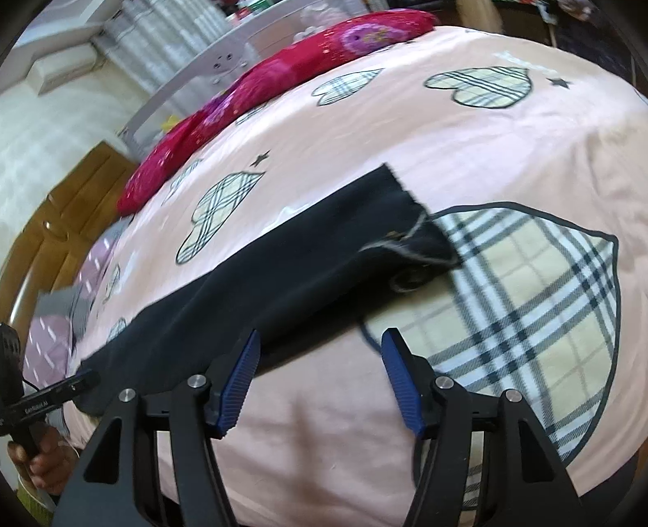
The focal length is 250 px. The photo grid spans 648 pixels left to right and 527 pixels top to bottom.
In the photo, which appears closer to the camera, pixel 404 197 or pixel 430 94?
pixel 404 197

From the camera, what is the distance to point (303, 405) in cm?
14.1

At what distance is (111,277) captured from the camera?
63.1cm

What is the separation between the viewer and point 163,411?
60mm

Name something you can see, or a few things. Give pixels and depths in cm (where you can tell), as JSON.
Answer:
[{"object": "wooden headboard", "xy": [63, 227]}, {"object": "pale drawstring", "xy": [417, 255], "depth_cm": 13.4}]

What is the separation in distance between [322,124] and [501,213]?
0.347 metres

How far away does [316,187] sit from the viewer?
27.7 centimetres

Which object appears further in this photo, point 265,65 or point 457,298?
point 265,65

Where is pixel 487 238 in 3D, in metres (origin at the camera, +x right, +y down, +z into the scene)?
(0.105, -0.017, 0.138)

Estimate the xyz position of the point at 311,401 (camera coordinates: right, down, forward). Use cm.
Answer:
(-0.8, 8.6, 14.1)

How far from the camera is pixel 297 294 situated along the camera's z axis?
6.42 inches

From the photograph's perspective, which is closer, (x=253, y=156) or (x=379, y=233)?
(x=379, y=233)

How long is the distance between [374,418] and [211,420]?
9.3 centimetres

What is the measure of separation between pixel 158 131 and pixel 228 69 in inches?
27.14

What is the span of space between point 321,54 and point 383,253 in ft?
2.688

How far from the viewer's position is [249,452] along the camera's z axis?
0.137 meters

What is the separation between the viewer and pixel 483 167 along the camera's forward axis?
6.72 inches

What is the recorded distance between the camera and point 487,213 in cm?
14.7
